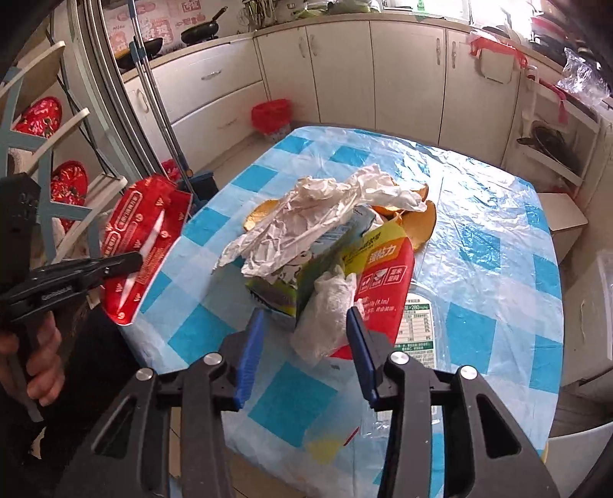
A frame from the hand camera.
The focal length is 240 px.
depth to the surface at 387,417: 13.8 cm.
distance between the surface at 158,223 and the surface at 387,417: 25.4 cm.
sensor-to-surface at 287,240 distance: 19.0 cm.
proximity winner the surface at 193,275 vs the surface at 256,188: The surface at 193,275.
